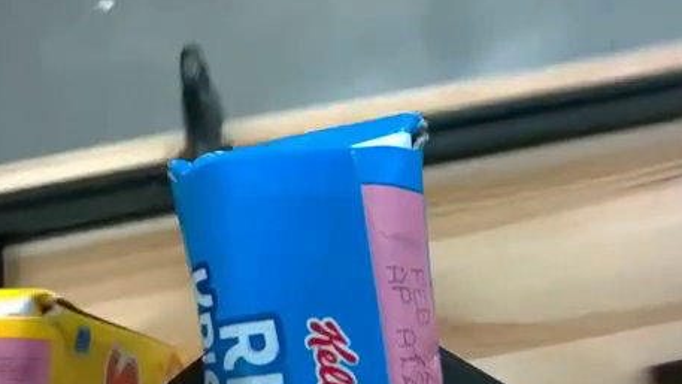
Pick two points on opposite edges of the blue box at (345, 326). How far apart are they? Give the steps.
True span ≈ 3.1 cm
Edges: (202, 338), (433, 320)
Span in pixels = √((433 − 202)² + (338 − 320)²) = 232 px
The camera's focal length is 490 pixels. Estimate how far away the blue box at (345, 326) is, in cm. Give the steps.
Distance = focal length × true span / span in pixels = 490 × 3.1 / 232 = 6.5 cm
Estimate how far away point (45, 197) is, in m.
0.221
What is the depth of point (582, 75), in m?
0.239
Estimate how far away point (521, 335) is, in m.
0.215
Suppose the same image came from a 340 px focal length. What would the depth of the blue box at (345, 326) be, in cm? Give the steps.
Distance = focal length × true span / span in pixels = 340 × 3.1 / 232 = 4.5 cm
